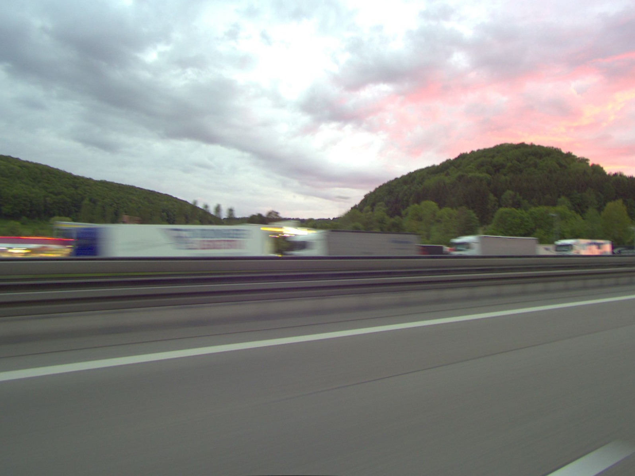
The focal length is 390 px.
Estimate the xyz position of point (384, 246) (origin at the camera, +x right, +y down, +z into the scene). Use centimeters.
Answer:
(738, 97, 4407)

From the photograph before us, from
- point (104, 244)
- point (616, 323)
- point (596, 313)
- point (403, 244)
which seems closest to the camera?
point (616, 323)

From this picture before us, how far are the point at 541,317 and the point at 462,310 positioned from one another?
162 cm

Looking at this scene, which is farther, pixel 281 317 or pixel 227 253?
pixel 227 253

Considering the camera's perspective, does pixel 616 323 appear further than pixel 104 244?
No

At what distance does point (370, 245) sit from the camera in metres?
42.9

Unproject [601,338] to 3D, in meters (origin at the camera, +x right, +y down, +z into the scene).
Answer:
(4.90, 1.67, 7.05)

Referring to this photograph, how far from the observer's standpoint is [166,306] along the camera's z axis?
20.4ft

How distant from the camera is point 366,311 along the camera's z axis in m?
9.20

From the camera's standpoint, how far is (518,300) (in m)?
11.7

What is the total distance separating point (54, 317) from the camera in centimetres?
536

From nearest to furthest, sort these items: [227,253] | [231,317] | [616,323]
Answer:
[231,317], [616,323], [227,253]

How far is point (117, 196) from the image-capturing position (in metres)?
29.2

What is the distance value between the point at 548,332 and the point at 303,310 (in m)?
4.80

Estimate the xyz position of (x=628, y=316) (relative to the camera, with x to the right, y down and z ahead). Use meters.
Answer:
(7.08, 1.71, 9.32)

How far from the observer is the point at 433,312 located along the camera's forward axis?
926 cm

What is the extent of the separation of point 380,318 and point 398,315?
0.58 metres

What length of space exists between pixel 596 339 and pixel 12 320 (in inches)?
361

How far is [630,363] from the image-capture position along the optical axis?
5.50m

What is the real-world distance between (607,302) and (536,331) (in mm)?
5821

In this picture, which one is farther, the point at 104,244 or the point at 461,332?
the point at 104,244

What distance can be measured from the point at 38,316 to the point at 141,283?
3.05 metres

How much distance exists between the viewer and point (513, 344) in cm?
636
